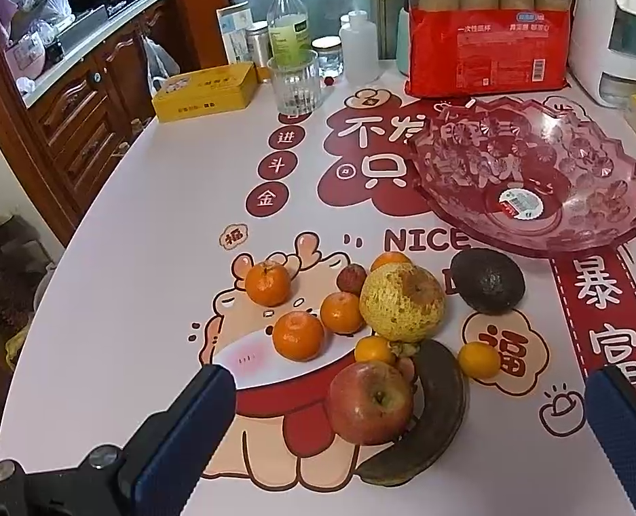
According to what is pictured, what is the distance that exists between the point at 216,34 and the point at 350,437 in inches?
30.77

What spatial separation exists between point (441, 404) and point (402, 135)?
39.9 cm

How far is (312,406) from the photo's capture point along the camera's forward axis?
34.4cm

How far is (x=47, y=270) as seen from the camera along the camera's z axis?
4.522 feet

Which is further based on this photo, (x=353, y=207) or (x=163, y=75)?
(x=163, y=75)

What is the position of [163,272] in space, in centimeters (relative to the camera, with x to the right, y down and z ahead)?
(-18.6, 1.8, 47.6)

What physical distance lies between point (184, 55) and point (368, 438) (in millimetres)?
2320

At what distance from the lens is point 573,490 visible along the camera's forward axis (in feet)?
0.813

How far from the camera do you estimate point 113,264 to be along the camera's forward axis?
1.649 ft

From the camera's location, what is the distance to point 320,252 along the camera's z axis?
0.453 meters

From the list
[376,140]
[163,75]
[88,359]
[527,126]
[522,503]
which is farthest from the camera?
[163,75]

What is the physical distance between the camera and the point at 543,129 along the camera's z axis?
1.532 feet

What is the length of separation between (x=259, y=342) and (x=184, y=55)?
2.173 metres

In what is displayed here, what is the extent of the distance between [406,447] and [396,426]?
0.067 ft

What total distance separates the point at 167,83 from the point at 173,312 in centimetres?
50.8

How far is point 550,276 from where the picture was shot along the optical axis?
1.247ft

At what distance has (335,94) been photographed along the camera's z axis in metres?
0.675

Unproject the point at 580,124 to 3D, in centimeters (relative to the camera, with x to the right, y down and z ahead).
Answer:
(32.7, -17.4, 43.7)

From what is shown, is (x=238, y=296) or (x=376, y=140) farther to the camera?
(x=376, y=140)

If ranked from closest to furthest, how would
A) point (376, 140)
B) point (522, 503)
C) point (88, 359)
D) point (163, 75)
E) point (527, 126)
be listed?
point (522, 503)
point (88, 359)
point (527, 126)
point (376, 140)
point (163, 75)

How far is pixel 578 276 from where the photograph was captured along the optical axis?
372 millimetres

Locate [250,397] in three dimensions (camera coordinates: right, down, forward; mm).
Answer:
(-65, 124, 359)

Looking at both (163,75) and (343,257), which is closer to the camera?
(343,257)
